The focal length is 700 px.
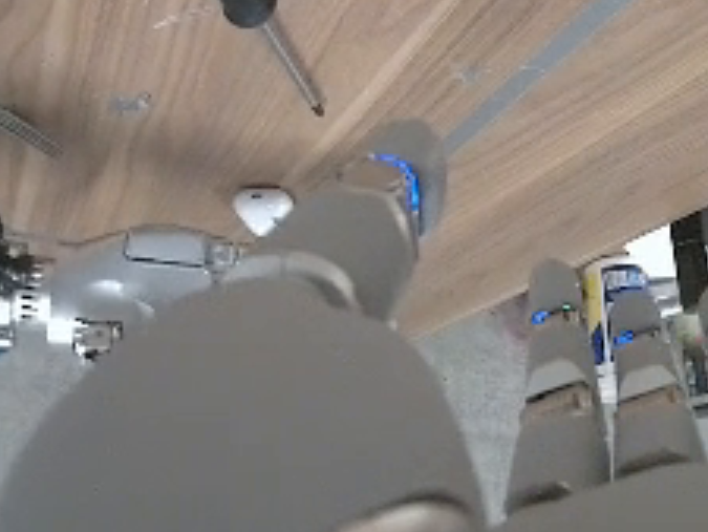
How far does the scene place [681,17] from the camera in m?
0.384

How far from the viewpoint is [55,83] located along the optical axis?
19.23 inches

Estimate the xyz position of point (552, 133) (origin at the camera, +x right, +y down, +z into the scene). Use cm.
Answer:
(15.0, -9.0, 50.5)

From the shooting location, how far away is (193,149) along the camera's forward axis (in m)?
0.554

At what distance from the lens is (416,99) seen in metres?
0.478

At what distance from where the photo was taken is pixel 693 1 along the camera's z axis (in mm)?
371

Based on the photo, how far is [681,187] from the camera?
573mm

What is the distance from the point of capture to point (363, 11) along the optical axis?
402 mm

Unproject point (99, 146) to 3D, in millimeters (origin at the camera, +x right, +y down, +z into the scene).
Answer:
(-178, -79, 557)

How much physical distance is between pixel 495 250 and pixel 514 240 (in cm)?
2.9

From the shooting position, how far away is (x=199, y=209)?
25.64 inches

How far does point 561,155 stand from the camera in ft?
1.752

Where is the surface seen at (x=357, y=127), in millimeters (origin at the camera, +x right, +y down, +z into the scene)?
(6, -91, 512)
